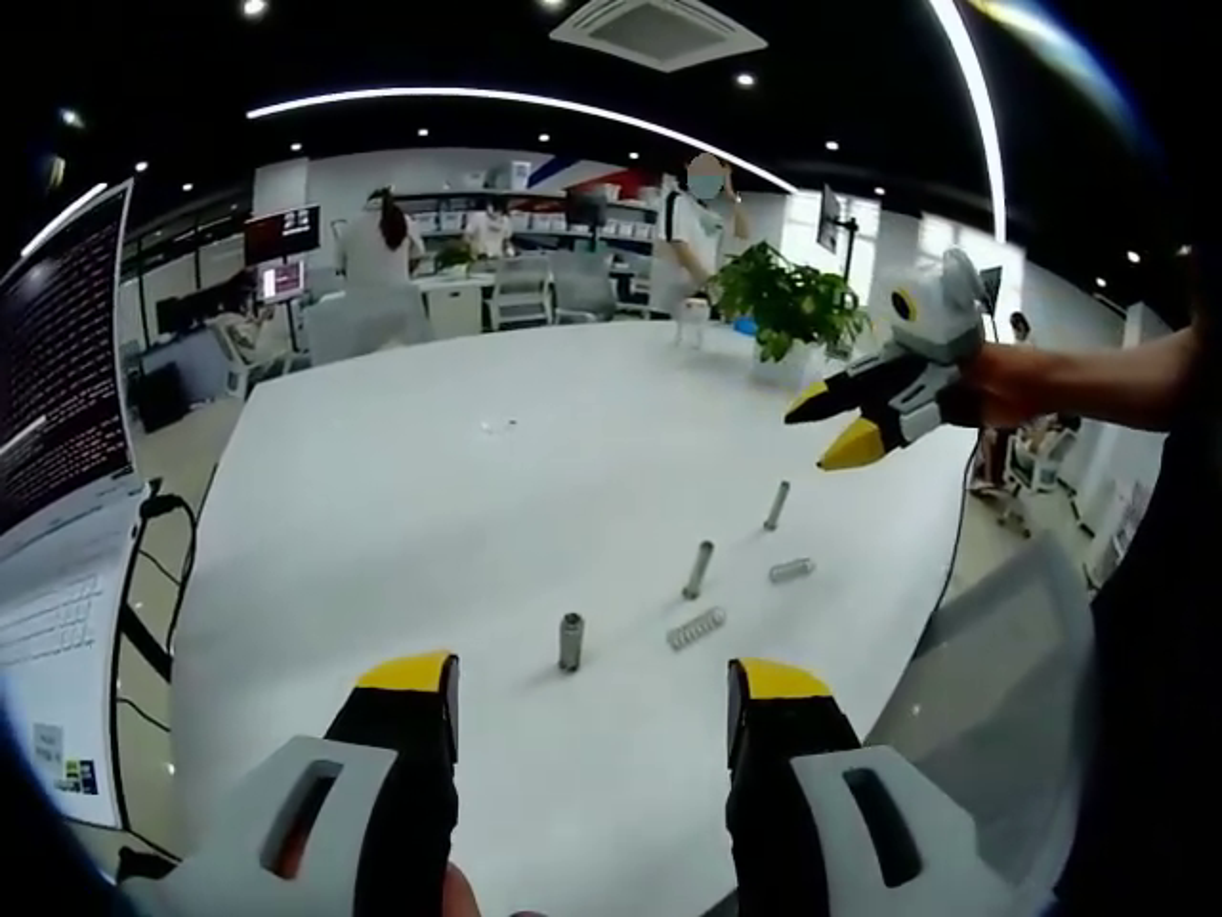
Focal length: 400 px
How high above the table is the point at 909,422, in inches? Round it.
Its height is 8 inches.
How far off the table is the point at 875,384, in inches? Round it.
It's 8 inches up.
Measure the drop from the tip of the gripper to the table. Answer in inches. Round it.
The drop is 6 inches.
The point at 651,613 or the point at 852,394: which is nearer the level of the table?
It's the point at 651,613.
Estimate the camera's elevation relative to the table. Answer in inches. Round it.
The camera is at 10 inches.
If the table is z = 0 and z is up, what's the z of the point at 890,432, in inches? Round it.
Its height is 7 inches.
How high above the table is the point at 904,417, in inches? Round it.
It's 8 inches up.
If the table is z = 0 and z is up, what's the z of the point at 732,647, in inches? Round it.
It's 0 inches up.
